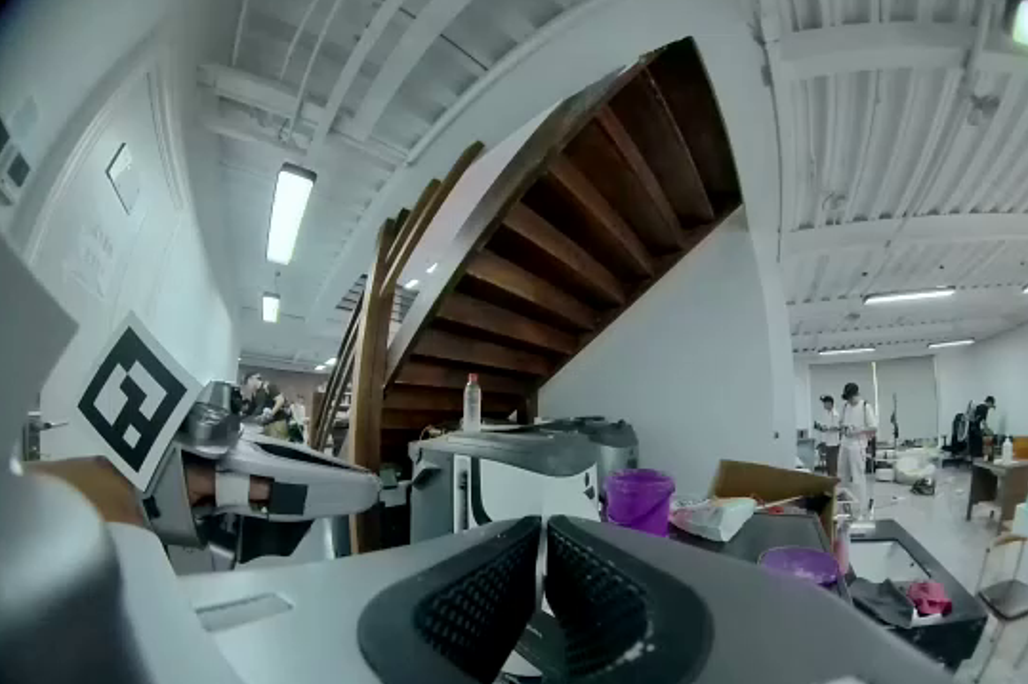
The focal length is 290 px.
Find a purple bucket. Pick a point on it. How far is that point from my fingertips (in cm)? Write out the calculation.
Where the fingertips would meet: pixel (532, 512), depth ≈ 10.7 cm
Purple bucket: pixel (641, 498), depth ≈ 57.4 cm
Forward = object depth - fingertip depth = 57.4 - 10.7 = 46.7 cm
Right of the fingertips ≈ 20.2 cm
Down from the fingertips ≈ 20.7 cm
Total distance = sqrt(forward^2 + right^2 + down^2) = sqrt(46.7^2 + 20.2^2 + 20.7^2) = 54.9 cm
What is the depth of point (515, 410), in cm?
251.7
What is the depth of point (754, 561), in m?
0.47
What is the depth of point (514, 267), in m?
1.42
